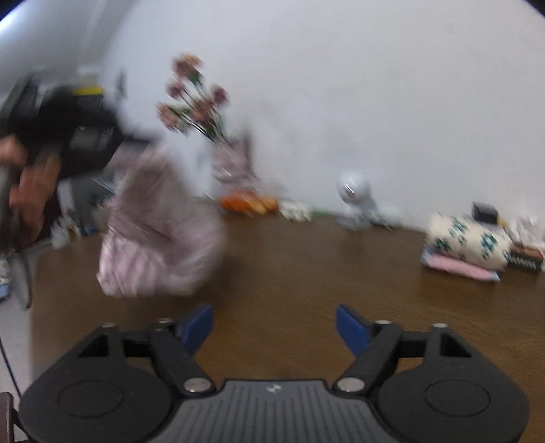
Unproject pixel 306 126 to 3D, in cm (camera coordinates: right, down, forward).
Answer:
(10.7, -30.3, 79.2)

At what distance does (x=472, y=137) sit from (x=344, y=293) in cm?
49.1

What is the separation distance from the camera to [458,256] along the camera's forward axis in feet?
1.22

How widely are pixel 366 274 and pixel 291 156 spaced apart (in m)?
0.56

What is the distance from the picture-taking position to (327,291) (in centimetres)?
35.8

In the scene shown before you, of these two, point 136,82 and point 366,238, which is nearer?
point 366,238

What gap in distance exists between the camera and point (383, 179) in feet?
2.17

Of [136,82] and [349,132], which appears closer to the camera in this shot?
[349,132]

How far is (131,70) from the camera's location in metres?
1.76

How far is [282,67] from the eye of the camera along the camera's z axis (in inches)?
31.19

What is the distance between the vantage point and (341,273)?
410 millimetres

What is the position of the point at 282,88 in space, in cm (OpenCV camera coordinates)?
(3.1, -46.0, 81.5)

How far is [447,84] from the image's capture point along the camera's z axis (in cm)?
46.3

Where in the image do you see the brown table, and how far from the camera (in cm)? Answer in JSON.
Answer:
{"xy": [310, 274], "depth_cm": 41.0}

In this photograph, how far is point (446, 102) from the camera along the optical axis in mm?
481

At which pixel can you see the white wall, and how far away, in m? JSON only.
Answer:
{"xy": [346, 80], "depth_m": 0.657}

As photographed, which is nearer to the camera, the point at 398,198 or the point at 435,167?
the point at 435,167

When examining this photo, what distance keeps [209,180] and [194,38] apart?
2.613 ft

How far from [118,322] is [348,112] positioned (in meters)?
0.73
